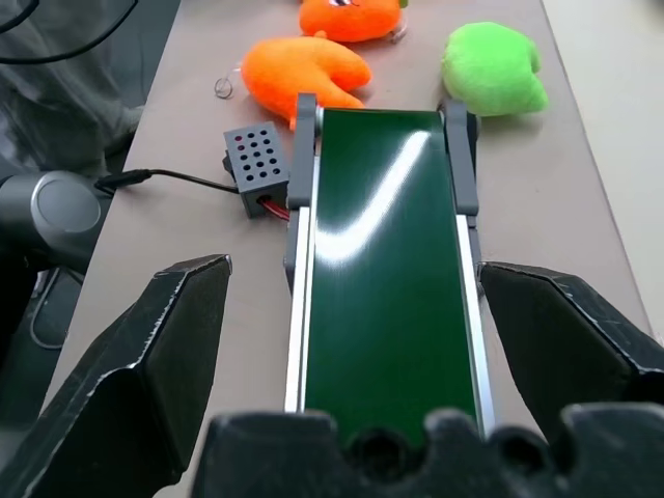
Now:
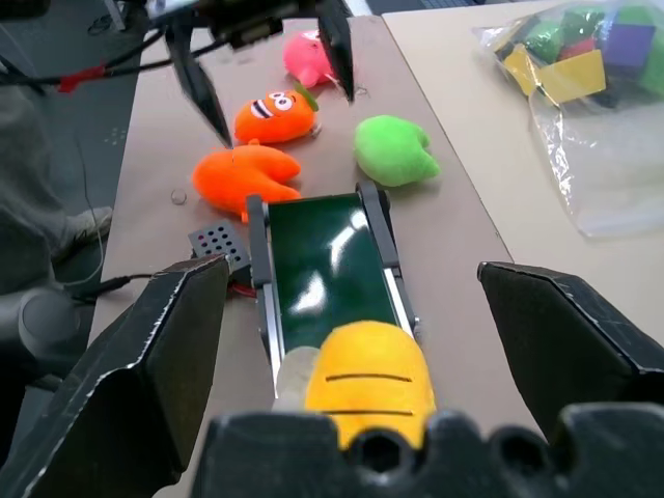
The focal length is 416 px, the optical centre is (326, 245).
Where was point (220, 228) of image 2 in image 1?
[263, 132]
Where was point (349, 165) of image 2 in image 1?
[432, 80]
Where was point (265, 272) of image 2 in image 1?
[305, 191]
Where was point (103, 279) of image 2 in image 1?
[125, 169]
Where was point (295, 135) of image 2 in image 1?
[372, 34]
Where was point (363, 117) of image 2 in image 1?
[462, 22]
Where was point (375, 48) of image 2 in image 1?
out of view
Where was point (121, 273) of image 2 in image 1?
[144, 165]
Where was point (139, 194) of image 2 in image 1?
[180, 80]
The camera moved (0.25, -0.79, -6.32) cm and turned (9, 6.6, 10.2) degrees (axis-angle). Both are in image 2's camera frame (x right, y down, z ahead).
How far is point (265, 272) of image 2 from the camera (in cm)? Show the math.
Match in image 1: (305, 191)
Lens distortion: small
Without the rotation = (305, 191) rotated by (-9, -6.6, -10.2) degrees = (253, 265)
Disparity in x = 253 - 265 = -12 px
Pixels from centre = 253 - 326 = -73 px
Depth = (focal length · move right - pixels from centre · move ahead) / disparity = (416 · 0.25 - (-73) · (-6.32)) / (-12) = (104 - 461.36) / (-12) = -357.36 / (-12) = 29.8 cm
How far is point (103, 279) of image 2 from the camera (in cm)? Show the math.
Match in image 1: (125, 169)
Lens distortion: small
Without the rotation = (125, 169) rotated by (-9, -6.6, -10.2) degrees = (59, 275)
Disparity in x = 59 - 103 = -44 px
Pixels from centre = 59 - 326 = -267 px
Depth = (focal length · move right - pixels from centre · move ahead) / disparity = (416 · 0.25 - (-267) · (-6.32)) / (-44) = (104 - 1687.44) / (-44) = -1583.44 / (-44) = 36.0 cm
